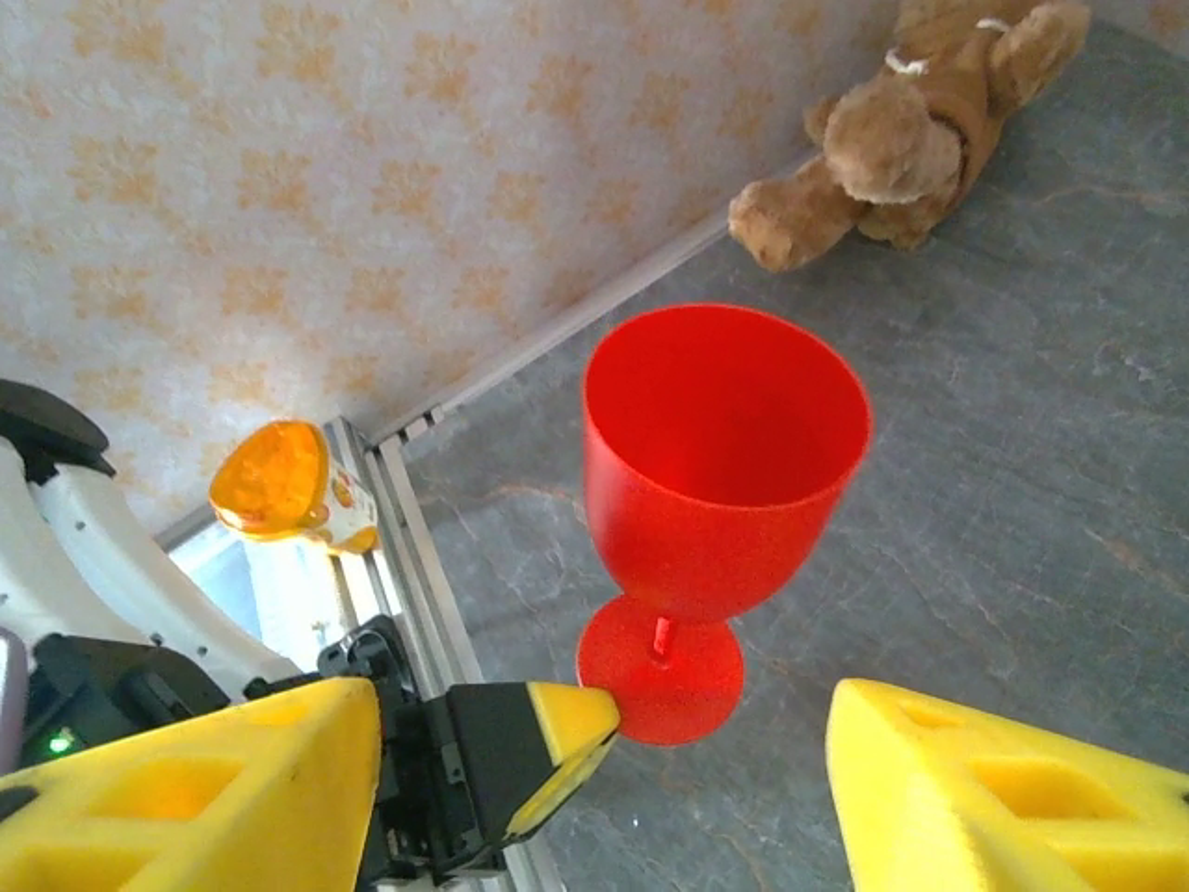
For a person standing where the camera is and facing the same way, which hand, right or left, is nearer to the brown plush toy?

right

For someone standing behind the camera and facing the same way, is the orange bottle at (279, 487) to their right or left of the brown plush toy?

left

